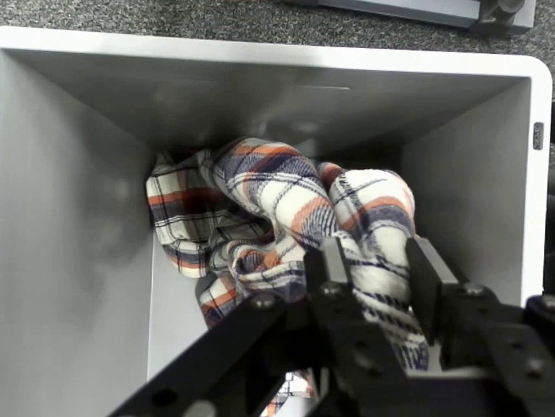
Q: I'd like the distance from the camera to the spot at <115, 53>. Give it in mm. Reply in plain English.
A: The spot at <115, 53> has a depth from the camera of 307 mm.
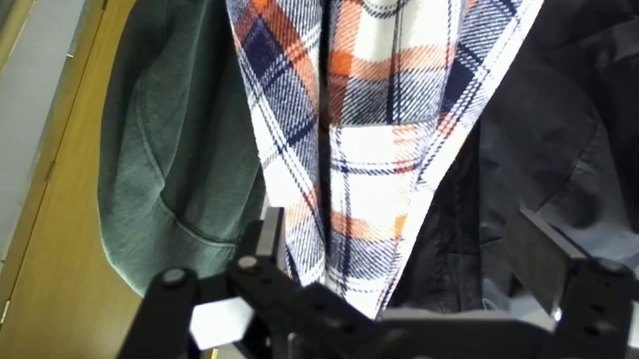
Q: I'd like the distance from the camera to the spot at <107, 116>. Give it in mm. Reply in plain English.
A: The spot at <107, 116> has a depth from the camera of 288 mm.
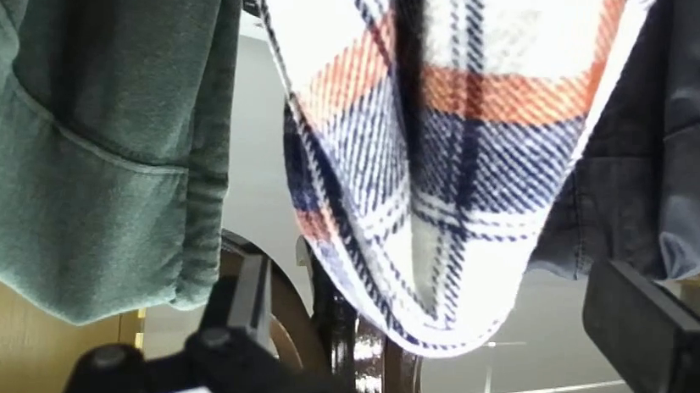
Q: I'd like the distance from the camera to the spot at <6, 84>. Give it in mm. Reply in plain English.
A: The spot at <6, 84> has a depth from the camera of 185 mm.
